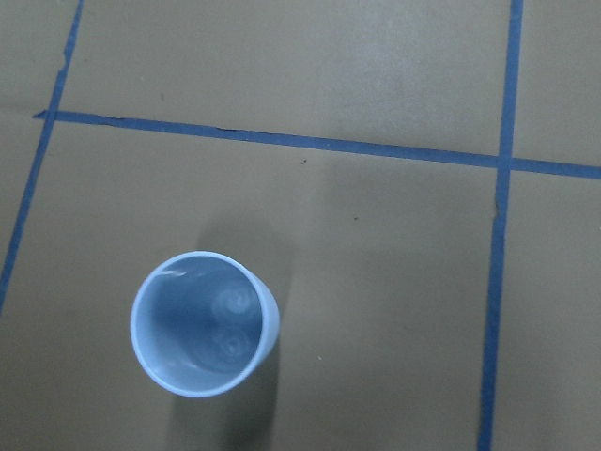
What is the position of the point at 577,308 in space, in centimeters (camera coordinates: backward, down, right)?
(-31.7, 6.2, 20.2)

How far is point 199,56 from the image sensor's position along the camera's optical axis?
0.39m

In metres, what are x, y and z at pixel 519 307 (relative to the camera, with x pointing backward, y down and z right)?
(-0.321, 0.062, 0.161)

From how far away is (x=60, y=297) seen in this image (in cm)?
36.4

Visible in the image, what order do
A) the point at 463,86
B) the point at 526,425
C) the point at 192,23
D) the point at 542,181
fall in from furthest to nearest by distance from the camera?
the point at 192,23 > the point at 463,86 > the point at 542,181 > the point at 526,425

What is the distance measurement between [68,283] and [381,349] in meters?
0.26

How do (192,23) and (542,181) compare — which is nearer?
(542,181)

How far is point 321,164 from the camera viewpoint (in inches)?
14.18

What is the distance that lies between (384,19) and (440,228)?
0.626 ft

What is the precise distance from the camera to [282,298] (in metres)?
0.34

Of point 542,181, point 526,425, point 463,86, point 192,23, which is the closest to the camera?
point 526,425

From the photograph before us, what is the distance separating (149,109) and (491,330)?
338mm

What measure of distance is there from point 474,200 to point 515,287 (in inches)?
2.81

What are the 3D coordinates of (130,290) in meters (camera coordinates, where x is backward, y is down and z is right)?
(-0.358, 0.055, -0.141)

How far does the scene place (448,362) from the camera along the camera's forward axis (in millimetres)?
320

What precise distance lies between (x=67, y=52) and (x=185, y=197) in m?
0.19

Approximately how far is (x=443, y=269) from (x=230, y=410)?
195 millimetres

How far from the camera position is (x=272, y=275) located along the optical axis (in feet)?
1.14

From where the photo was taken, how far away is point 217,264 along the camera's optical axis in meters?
0.27

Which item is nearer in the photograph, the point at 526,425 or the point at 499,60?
the point at 526,425

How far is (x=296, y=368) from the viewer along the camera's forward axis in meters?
0.33

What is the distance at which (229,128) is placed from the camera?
377 millimetres

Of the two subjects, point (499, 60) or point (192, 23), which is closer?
point (499, 60)
